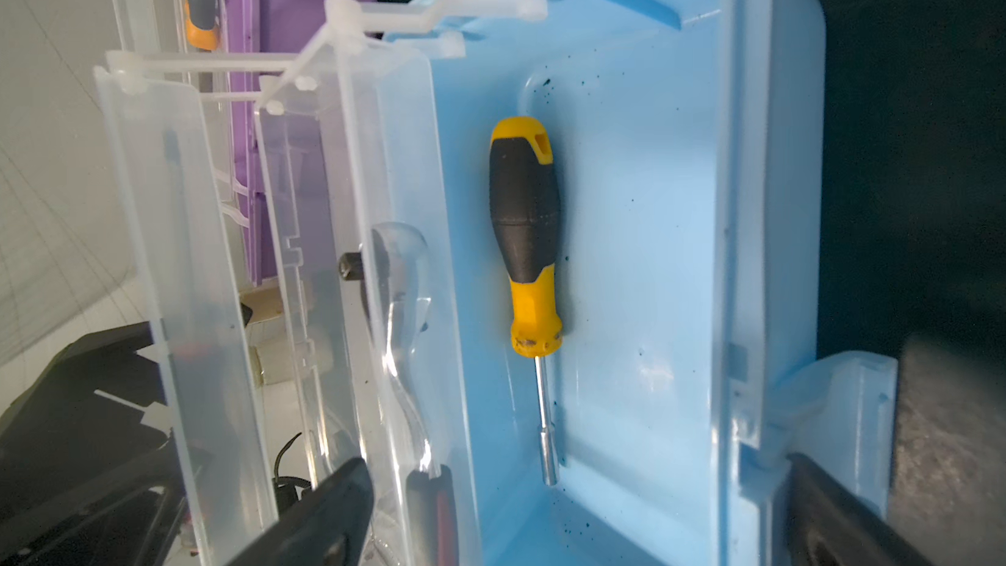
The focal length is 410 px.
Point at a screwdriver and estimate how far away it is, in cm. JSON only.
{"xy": [526, 198], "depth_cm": 18.0}
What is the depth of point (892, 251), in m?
0.117
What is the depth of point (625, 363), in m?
0.187
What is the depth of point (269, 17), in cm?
25.5
